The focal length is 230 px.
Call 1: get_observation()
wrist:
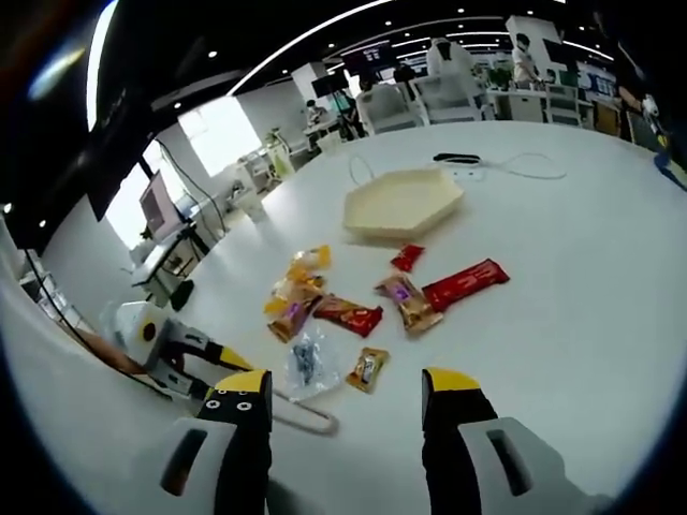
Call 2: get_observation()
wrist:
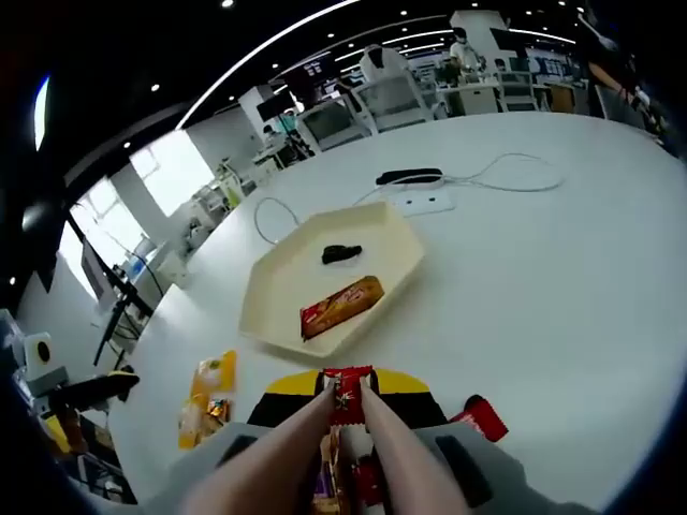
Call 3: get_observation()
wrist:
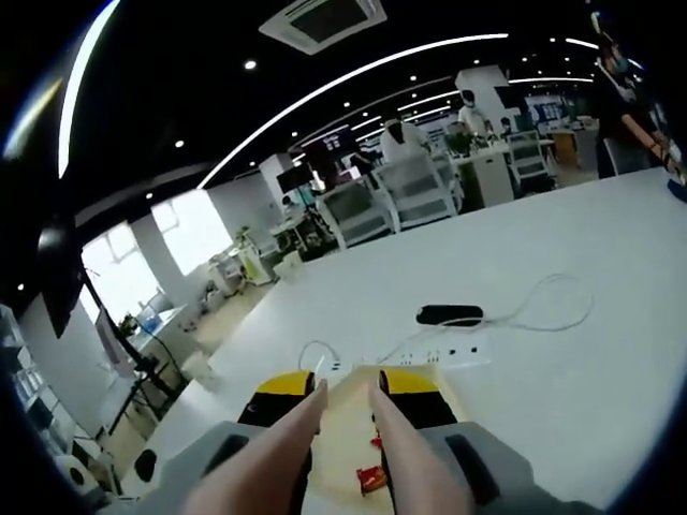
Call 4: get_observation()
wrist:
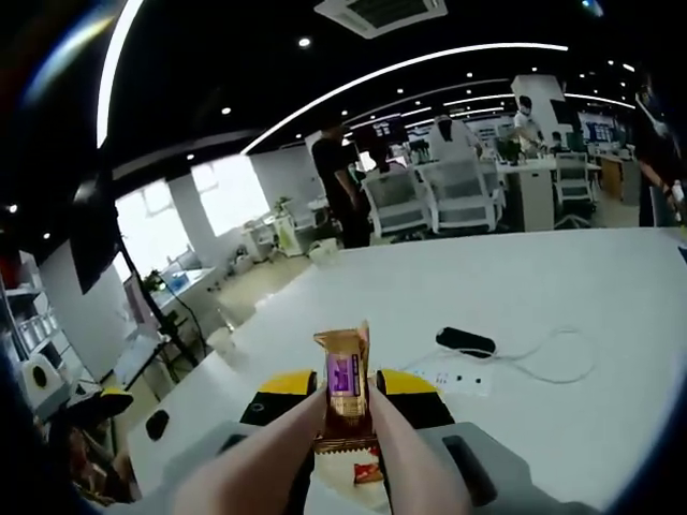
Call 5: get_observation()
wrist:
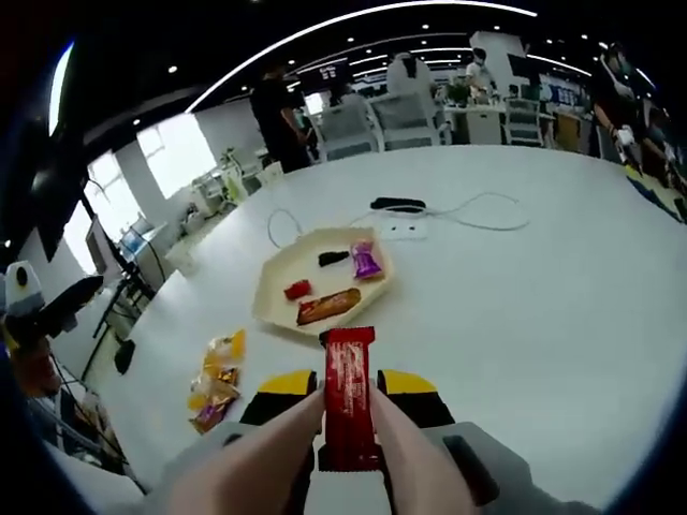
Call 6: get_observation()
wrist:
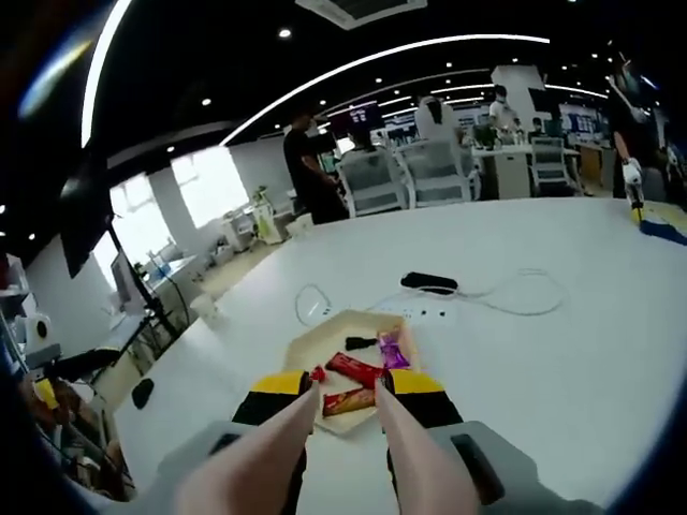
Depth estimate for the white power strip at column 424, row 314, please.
~36 cm.
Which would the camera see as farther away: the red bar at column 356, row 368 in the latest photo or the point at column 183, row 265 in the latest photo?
The point at column 183, row 265 in the latest photo.
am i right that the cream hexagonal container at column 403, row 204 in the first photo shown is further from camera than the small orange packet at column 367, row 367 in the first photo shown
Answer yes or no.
Yes.
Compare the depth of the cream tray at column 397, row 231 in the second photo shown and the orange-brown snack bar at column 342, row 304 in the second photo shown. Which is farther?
The cream tray.
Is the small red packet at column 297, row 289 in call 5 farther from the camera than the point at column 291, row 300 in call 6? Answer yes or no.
No.
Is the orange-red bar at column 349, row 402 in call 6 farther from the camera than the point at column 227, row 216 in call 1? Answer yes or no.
No.
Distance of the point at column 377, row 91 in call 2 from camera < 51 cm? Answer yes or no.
No.
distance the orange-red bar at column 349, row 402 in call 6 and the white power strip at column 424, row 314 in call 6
~19 cm.
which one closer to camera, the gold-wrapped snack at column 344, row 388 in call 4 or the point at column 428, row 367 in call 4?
The gold-wrapped snack at column 344, row 388 in call 4.
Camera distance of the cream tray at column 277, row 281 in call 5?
~36 cm.
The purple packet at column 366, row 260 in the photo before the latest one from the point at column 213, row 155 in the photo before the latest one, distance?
~577 cm.
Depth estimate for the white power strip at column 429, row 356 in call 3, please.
~30 cm.
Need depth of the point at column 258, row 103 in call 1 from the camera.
~419 cm.
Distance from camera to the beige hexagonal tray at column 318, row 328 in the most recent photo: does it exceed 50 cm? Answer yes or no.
No.
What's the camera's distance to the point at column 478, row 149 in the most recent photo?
~230 cm.
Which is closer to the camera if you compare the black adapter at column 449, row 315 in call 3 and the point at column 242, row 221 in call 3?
The black adapter at column 449, row 315 in call 3.
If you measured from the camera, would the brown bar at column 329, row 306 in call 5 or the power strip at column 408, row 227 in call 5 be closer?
The brown bar.
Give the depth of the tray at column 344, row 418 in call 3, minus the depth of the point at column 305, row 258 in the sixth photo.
-51 cm.
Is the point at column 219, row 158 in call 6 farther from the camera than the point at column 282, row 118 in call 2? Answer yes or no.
Yes.
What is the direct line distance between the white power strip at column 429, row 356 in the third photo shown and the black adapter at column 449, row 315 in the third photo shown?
~8 cm.
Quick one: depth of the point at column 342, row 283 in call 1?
~30 cm.
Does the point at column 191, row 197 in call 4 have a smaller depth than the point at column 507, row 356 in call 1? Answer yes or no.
No.
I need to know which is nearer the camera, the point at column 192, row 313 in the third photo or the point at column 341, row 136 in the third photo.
The point at column 341, row 136 in the third photo.
